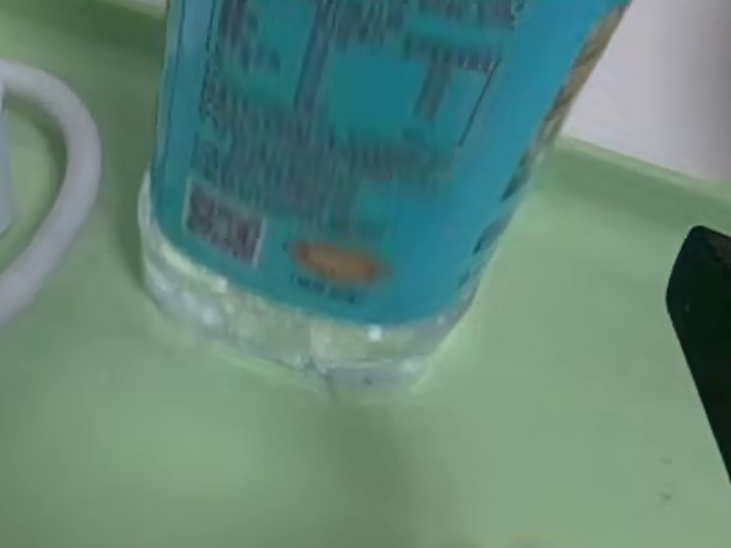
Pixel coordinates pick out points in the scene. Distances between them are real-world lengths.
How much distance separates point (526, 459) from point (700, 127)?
9.1cm

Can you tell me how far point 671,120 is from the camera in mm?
266

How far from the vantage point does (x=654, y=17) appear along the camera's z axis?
0.928 feet

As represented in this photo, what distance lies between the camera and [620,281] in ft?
0.78

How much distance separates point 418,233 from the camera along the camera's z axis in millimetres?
169

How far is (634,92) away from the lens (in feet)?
0.88

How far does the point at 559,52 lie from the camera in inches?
5.58

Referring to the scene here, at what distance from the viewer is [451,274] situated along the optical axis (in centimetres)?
18.2

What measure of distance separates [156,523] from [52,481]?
19 mm

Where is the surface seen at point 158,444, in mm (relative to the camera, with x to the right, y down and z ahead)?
(-35, 29, 198)

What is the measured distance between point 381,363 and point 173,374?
36 mm

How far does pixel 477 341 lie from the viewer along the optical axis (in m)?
0.22

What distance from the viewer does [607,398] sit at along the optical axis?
0.22m

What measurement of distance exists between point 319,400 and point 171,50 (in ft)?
0.24

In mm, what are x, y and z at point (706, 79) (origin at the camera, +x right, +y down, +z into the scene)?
(70, -41, 275)

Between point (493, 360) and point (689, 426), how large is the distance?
35mm

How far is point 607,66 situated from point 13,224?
132 millimetres

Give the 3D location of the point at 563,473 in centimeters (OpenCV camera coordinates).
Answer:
(3.2, 3.4, 21.3)
